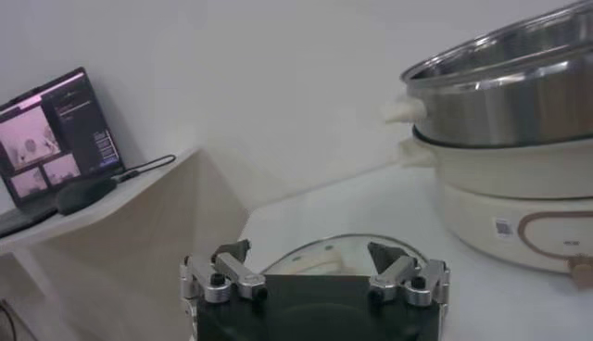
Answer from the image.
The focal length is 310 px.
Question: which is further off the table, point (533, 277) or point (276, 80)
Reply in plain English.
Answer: The one that's higher is point (276, 80).

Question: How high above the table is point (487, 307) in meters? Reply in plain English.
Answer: Point (487, 307) is 0.000 metres above the table.

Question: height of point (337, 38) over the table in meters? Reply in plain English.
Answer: Relative to the table, the height of point (337, 38) is 0.295 metres.

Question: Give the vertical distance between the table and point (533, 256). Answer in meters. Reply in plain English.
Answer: Relative to the table, the height of point (533, 256) is 0.031 metres.

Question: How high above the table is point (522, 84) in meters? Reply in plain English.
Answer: Measured up from the table, point (522, 84) is at 0.204 metres.

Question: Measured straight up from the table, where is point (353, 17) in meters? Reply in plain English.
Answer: Measured up from the table, point (353, 17) is at 0.319 metres.

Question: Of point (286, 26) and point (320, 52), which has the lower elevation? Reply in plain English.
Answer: The one that's lower is point (320, 52).

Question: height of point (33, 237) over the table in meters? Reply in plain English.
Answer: Relative to the table, the height of point (33, 237) is 0.210 metres.

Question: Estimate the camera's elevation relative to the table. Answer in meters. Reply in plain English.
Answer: The lens's height over the table is 0.292 metres.

